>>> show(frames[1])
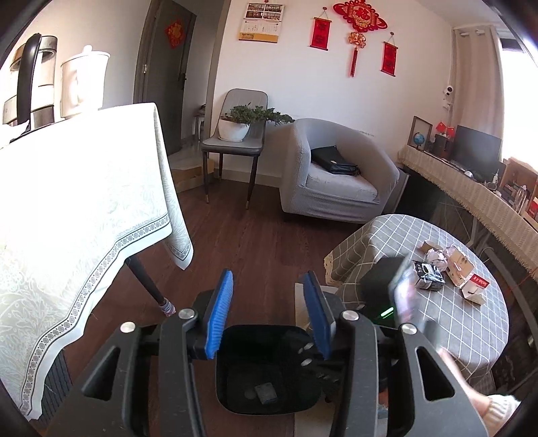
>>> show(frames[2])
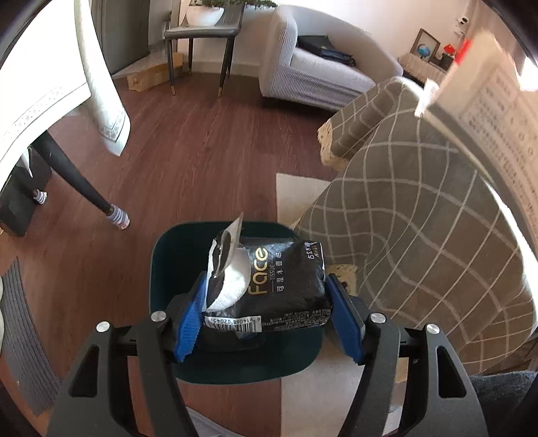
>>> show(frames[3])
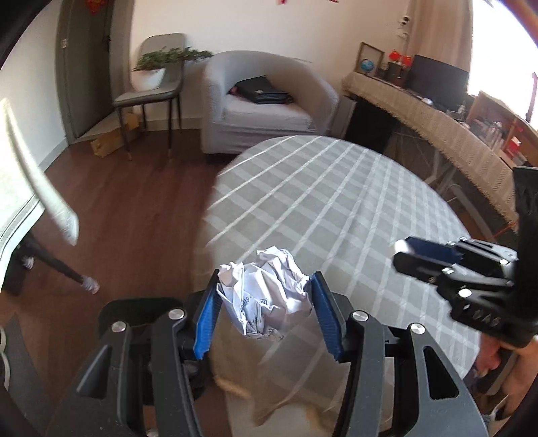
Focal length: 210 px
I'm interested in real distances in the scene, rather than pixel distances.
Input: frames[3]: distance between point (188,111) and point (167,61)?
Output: About 53.8 centimetres, straight-line.
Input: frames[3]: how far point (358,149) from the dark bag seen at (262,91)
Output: My estimate is 91.6 centimetres.
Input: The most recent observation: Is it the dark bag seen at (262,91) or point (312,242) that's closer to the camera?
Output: Point (312,242) is the nearer one.
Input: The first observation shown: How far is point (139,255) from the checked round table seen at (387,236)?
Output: My estimate is 107.3 centimetres.
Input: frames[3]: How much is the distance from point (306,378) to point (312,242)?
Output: Roughly 13.0 centimetres.
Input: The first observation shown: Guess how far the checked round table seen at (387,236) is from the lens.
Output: About 40.5 centimetres.
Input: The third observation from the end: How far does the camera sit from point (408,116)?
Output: I'd estimate 135.5 centimetres.
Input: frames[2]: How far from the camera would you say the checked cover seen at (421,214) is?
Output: Around 15.0 centimetres.
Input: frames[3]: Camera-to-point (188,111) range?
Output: Around 136.3 centimetres.
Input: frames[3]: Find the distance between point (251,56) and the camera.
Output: That's 106.5 centimetres.
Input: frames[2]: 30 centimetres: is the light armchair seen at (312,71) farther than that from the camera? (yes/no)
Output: Yes
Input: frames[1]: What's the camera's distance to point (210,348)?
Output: I'd say 6.9 centimetres.
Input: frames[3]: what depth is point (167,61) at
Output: Roughly 83.3 centimetres.
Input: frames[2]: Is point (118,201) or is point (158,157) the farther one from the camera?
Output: Point (158,157) lies farther out.
